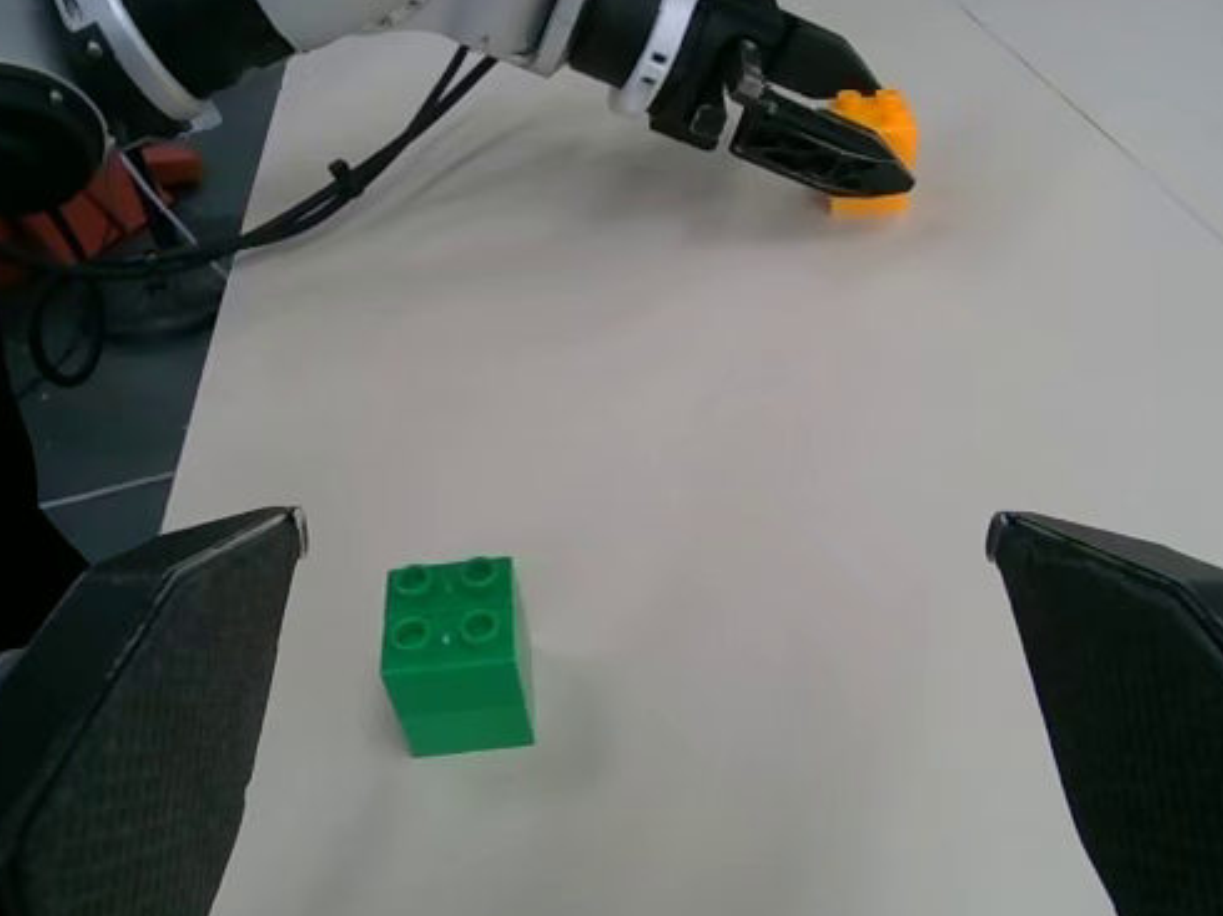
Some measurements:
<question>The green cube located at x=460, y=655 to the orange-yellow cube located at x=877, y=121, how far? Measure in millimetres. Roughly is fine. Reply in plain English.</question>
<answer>About 280 millimeters.</answer>
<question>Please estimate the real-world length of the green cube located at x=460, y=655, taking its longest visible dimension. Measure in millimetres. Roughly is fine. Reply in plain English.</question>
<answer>I'd put the green cube located at x=460, y=655 at 46 millimeters.</answer>
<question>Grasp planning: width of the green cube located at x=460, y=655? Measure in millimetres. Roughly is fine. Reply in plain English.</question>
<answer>The green cube located at x=460, y=655: about 32 millimeters.</answer>
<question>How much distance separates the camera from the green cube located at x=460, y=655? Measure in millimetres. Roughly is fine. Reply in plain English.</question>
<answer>Approximately 219 millimeters.</answer>
